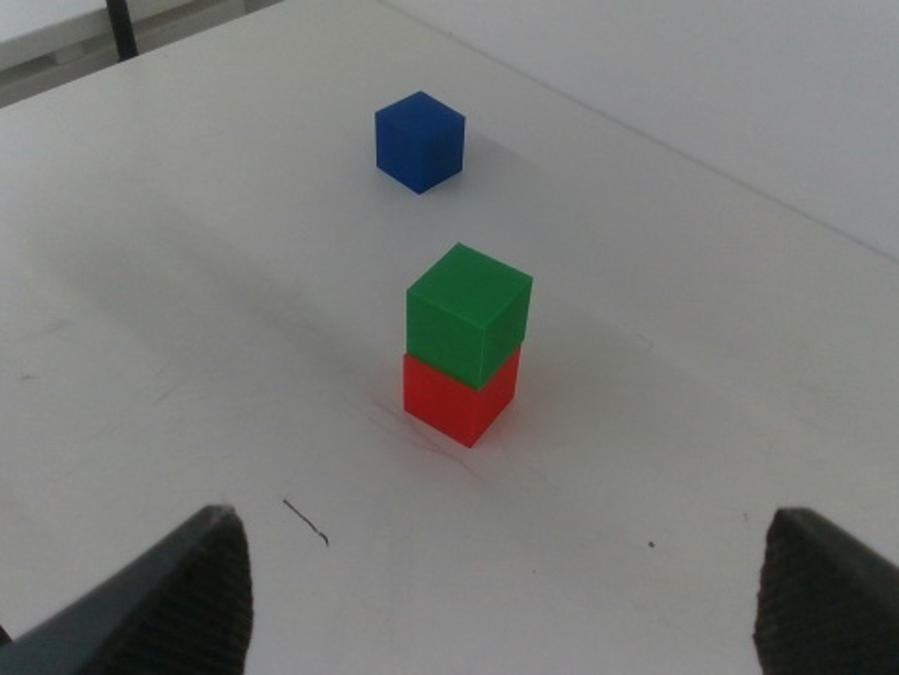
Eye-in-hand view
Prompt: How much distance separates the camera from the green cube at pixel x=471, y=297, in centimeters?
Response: 45.3 cm from the camera.

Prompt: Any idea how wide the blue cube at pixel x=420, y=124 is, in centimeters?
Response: Around 7.1 cm, I'd say.

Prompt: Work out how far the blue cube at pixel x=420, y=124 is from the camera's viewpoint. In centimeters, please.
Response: I'd estimate 67.5 cm.

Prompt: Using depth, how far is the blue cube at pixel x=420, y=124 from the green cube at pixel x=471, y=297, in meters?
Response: The distance is about 0.269 m.

